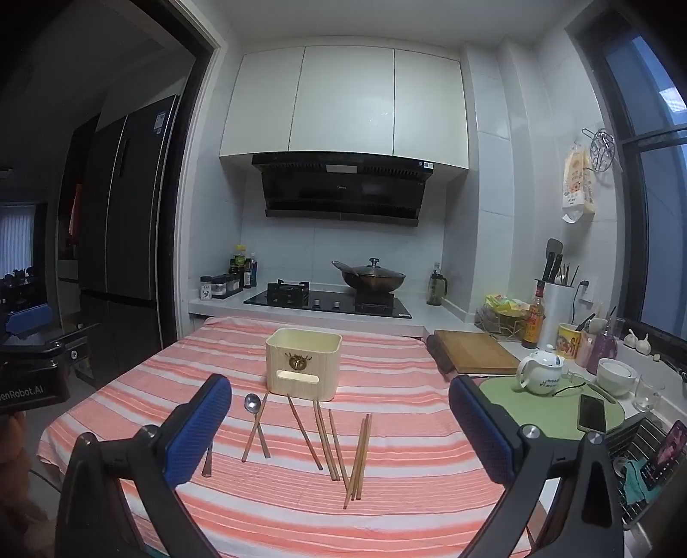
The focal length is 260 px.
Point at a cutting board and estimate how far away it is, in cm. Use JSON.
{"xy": [473, 353], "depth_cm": 67.6}
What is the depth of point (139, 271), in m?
0.995
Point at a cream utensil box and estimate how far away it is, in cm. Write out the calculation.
Position in the image: (301, 357)
Edge pixels: (266, 360), (338, 367)
Size in the image = √((338 − 266)² + (367 − 360)²) = 72 px
Actual size ≈ 16.0 cm
Distance = focal length × actual size ÷ size in the image = 260 × 16.0 ÷ 72 = 57.8 cm
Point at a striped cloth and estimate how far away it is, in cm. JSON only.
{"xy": [428, 491], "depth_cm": 30.4}
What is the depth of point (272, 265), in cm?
159.0
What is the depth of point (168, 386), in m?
0.512
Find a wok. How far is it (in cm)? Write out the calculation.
Position in the image: (370, 277)
Edge pixels: (342, 275), (405, 275)
Size in the image = 405 − 342 = 63 px
Actual size ≈ 29.8 cm
Distance = focal length × actual size ÷ size in the image = 260 × 29.8 ÷ 63 = 123.0 cm
